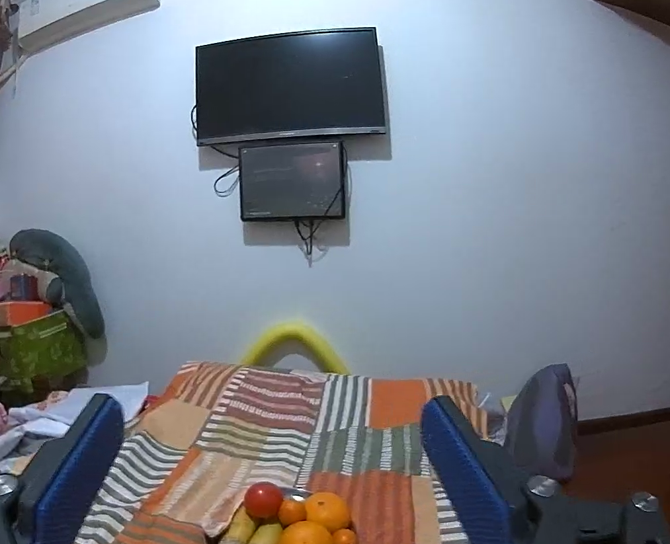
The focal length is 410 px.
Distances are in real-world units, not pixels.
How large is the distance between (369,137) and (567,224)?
2.854ft

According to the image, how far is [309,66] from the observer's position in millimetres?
1403

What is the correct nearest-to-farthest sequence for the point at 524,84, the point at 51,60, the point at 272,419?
the point at 272,419, the point at 524,84, the point at 51,60

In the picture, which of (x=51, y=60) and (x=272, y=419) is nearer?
(x=272, y=419)

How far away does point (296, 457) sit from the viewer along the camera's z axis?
2.108ft

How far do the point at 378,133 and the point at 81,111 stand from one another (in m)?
1.363

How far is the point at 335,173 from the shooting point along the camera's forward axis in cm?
144.4

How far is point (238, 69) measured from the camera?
1420mm

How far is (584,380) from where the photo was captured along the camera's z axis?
1.549m

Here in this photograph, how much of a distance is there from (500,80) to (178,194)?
1.396 m

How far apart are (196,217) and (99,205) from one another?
0.492 meters

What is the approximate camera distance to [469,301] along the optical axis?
1544 mm

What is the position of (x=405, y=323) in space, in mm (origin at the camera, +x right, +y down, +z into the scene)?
(278, 197, 1574)

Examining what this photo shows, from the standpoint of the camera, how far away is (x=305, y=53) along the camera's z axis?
1397 mm

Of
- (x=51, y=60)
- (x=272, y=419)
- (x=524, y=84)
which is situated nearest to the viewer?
(x=272, y=419)

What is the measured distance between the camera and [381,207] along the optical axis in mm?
1523

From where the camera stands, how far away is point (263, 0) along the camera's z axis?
1.439 meters

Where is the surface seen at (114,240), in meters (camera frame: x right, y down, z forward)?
(-0.960, -0.148, 1.615)

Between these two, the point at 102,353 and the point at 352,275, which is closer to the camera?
the point at 352,275

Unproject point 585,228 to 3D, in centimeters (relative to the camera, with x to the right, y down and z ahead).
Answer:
(104.9, -19.0, 146.5)

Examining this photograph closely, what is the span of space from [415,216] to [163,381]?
4.245ft

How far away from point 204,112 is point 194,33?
422 millimetres

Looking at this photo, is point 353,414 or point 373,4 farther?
point 373,4
